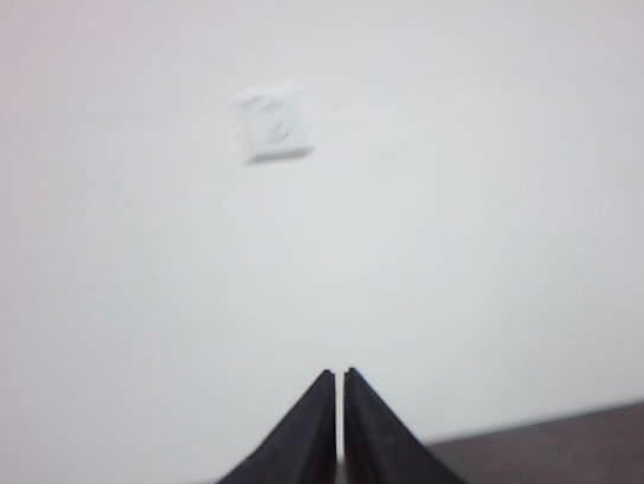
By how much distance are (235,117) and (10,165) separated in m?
0.296

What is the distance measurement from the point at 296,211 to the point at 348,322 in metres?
0.178

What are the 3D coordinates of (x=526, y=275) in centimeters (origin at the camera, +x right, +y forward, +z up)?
(31.3, 81.1, -5.2)

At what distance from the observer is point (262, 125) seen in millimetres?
763

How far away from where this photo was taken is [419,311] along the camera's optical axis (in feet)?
2.592

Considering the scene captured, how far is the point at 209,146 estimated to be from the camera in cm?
75.0

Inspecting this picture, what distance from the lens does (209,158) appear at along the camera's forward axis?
750 millimetres

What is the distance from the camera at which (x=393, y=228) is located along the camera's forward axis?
2.582 ft

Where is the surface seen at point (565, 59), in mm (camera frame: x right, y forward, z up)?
(370, 813, 277)

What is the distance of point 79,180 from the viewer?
728 millimetres

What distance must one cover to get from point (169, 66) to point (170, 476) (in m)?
0.563

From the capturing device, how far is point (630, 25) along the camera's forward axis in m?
0.823

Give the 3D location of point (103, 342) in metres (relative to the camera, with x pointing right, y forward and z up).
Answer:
(-0.294, 0.731, -0.136)

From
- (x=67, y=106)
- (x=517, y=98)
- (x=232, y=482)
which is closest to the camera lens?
(x=232, y=482)

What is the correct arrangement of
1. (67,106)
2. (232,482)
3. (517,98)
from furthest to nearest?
1. (517,98)
2. (67,106)
3. (232,482)

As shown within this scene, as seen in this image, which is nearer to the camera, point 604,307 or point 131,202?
point 131,202

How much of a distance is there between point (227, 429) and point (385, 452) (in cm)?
72.6

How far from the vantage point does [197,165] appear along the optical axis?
748mm

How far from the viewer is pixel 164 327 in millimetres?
743

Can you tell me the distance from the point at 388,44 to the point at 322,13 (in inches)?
4.03

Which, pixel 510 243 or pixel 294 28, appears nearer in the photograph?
pixel 294 28

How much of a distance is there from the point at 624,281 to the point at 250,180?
1.971 feet
